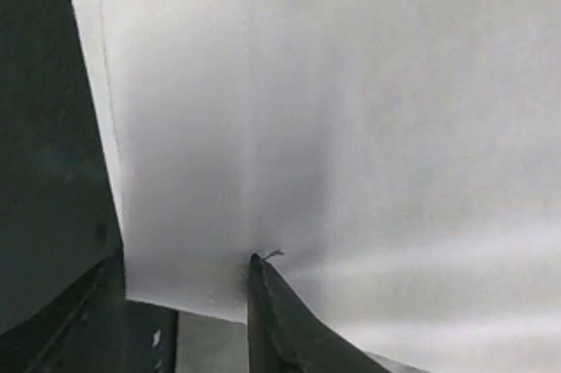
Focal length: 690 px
left or right the white cloth at 490,159 ... right
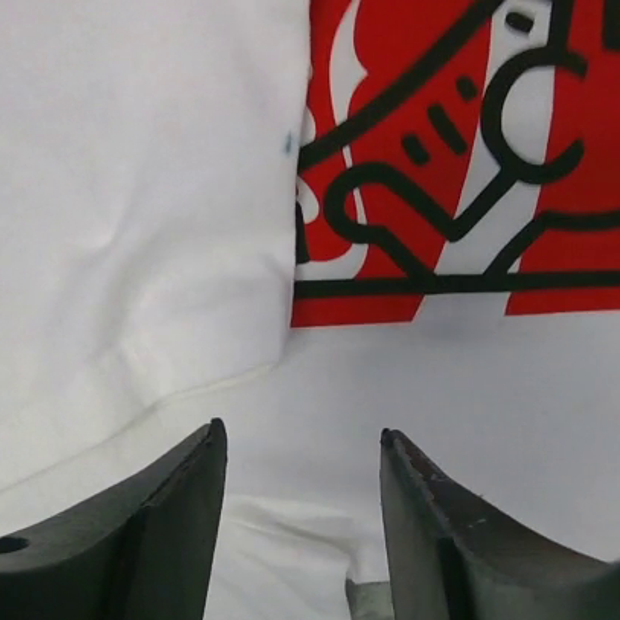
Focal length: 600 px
left or right the white cloth at 69,168 ... left
